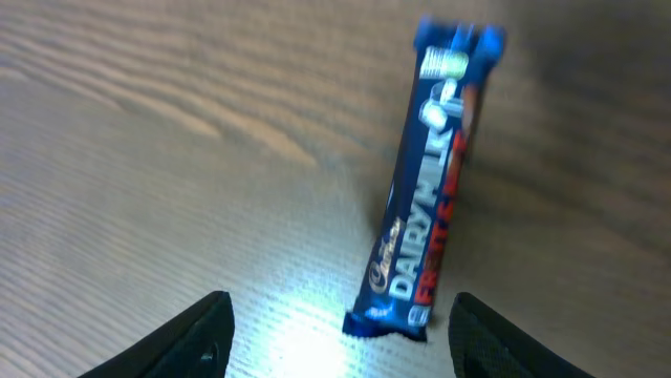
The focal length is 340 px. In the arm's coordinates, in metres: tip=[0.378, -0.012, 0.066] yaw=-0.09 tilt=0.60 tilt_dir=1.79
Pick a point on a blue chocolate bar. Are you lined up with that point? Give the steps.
Blue chocolate bar: at (459, 48)
Where the gripper would land if it went straight down: (362, 280)
Error right in the picture ≈ 0.044 m
Error up in the picture ≈ 0.102 m
Picture right, in the arm's axes = (cos(yaw), sin(yaw)) = (cos(-0.09), sin(-0.09)) = (0.996, -0.090)
Picture up, in the arm's axes = (-sin(yaw), cos(yaw)) = (0.090, 0.996)
Move = error right * picture right + error up * picture up = 0.044 * (0.996, -0.090) + 0.102 * (0.090, 0.996) = (0.053, 0.098) m
Goal = tip + move = (0.378, -0.012) + (0.053, 0.098) = (0.431, 0.086) m
Distance to move = sqrt(0.053^2 + 0.098^2) = 0.111 m
Lined up (within 0.02 m)? 0.111 >= 0.02, so no
